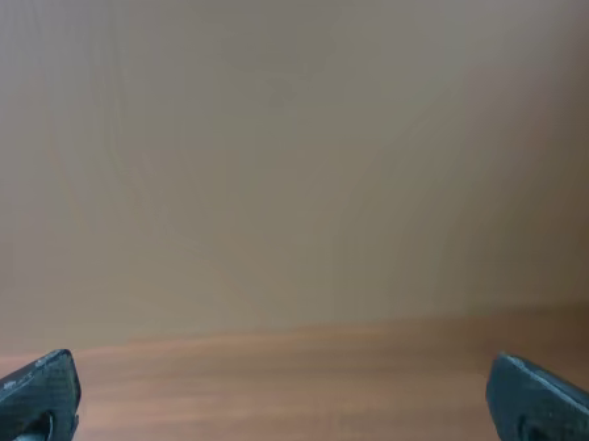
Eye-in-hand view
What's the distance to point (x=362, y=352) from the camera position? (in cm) 57.5 cm.
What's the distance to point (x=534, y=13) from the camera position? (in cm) 51.2 cm.
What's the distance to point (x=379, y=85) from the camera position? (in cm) 54.0 cm.
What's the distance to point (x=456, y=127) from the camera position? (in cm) 55.8 cm.
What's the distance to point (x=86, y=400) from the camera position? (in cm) 53.7 cm.
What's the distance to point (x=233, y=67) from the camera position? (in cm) 53.2 cm.
